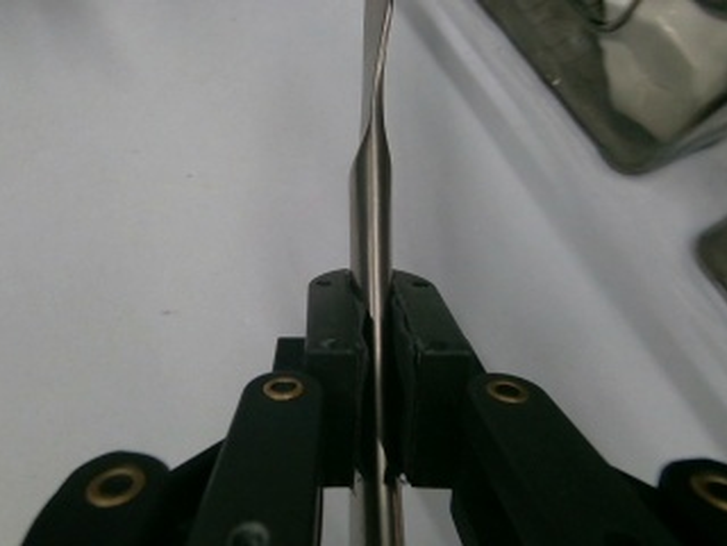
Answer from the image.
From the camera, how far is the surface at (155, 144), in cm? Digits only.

16.6

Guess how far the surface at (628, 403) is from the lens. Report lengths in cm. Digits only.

14.3

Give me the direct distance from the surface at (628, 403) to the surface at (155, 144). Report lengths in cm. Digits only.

16.8

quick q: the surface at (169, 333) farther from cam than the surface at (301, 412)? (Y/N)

Y

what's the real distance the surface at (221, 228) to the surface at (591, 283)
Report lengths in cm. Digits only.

11.6

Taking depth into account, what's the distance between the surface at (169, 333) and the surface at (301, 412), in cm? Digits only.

9.2

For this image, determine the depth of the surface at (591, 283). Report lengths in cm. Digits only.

15.6

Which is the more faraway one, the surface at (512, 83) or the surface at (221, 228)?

surface at (512, 83)

